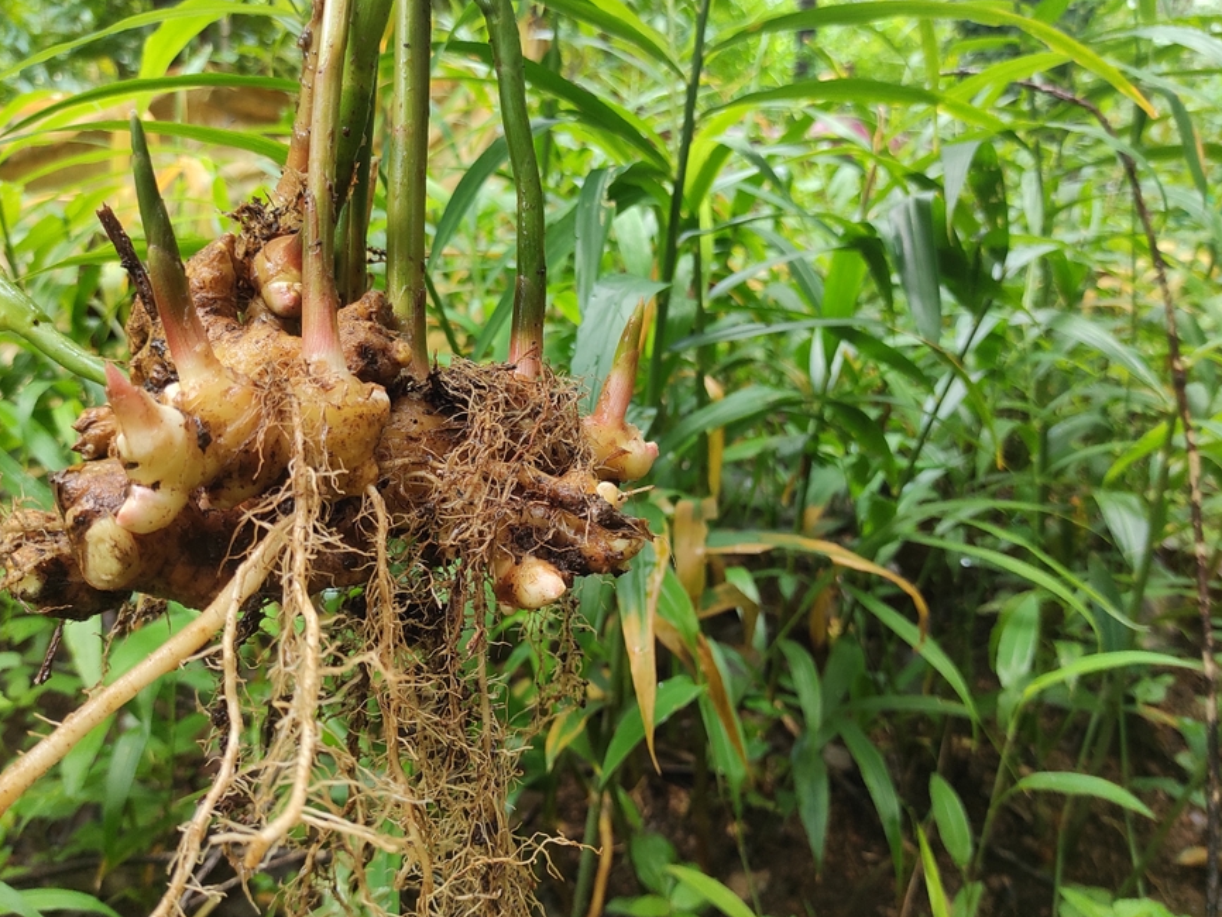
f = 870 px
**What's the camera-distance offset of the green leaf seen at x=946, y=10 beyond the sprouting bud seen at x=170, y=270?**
9.3 centimeters

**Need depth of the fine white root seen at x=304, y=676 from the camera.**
22.8 centimeters

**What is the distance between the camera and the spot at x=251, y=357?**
25.3 centimeters

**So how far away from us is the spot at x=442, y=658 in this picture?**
28.8 centimeters

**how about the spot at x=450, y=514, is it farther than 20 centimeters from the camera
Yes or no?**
yes

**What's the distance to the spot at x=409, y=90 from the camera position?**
28.4 centimeters

